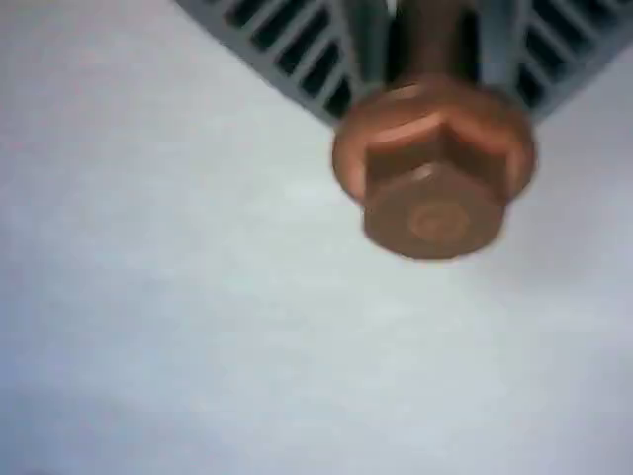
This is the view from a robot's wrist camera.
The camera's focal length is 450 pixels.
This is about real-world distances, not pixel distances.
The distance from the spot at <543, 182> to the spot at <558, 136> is 1.5 cm.
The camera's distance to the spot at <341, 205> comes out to 14.0 cm.
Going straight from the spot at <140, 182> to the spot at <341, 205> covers 6.0 cm.
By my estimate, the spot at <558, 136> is 13.5 cm from the camera.
